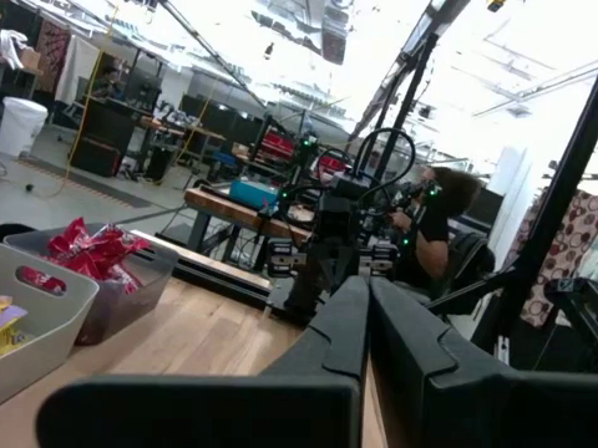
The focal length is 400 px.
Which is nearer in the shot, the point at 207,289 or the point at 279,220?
the point at 207,289

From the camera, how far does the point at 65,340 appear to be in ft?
1.325

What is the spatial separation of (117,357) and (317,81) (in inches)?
196.04

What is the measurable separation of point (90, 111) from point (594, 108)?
5.455m

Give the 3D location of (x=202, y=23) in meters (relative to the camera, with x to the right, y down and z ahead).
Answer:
(-1.184, -2.492, 5.116)

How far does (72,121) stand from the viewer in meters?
5.184

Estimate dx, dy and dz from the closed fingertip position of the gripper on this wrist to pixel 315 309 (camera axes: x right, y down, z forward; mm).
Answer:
(13, 138, 640)

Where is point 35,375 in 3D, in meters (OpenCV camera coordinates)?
(-0.238, 0.138, 0.385)

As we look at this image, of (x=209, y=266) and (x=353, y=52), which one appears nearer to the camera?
(x=209, y=266)

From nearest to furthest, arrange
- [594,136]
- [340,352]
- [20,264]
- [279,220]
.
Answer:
1. [340,352]
2. [20,264]
3. [594,136]
4. [279,220]

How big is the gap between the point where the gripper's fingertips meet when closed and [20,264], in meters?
0.446

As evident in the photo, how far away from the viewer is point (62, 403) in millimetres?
37

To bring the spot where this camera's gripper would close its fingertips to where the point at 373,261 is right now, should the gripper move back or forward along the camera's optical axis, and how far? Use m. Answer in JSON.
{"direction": "forward", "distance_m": 0.462}

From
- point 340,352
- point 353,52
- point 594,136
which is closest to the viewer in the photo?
point 340,352

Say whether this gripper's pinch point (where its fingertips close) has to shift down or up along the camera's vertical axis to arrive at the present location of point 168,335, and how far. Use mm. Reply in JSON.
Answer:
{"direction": "down", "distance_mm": 128}

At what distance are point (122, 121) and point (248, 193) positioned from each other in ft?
12.551

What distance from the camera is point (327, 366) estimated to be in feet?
0.199

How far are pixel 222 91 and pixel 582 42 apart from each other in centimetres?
397.4

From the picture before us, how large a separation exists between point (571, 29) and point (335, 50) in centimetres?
257.2

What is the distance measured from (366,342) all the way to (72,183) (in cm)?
511.9

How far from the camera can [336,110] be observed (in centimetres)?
506.2

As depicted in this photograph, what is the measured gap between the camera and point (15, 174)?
13.481 feet

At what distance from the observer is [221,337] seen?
59.3cm

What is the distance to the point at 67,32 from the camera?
4.954 meters

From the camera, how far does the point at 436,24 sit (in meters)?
2.542

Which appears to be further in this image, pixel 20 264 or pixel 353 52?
pixel 353 52

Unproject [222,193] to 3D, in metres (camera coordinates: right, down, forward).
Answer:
(-0.368, -0.148, 2.012)
